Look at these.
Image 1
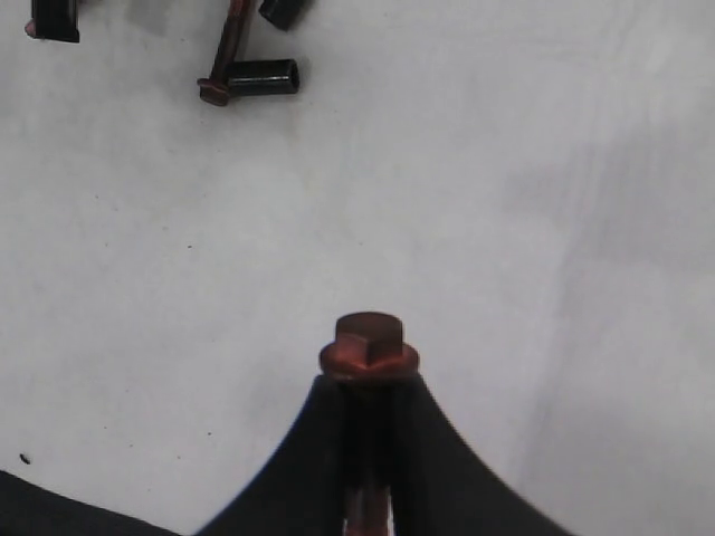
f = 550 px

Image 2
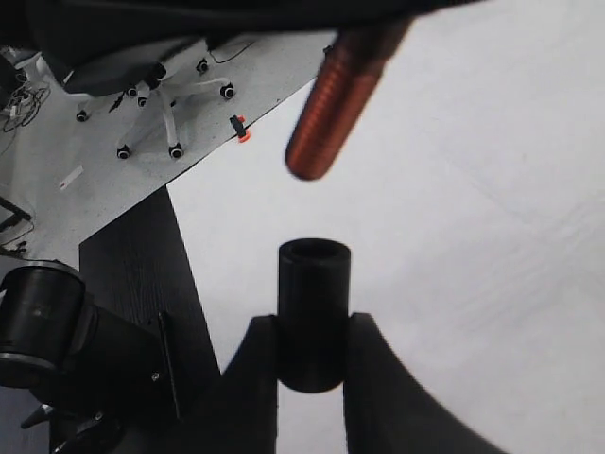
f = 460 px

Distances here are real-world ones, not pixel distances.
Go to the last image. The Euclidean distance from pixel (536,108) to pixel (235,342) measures 380 millimetres.
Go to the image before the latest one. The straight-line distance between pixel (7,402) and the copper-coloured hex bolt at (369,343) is 332 millimetres.
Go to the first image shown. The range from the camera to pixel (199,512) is 318 millimetres.
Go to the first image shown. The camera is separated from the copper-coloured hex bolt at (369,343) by 100 millimetres.
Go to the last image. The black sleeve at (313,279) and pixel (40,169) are 3284 millimetres apart.
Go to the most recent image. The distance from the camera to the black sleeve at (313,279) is 106 millimetres.
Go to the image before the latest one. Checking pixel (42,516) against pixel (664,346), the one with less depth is pixel (664,346).
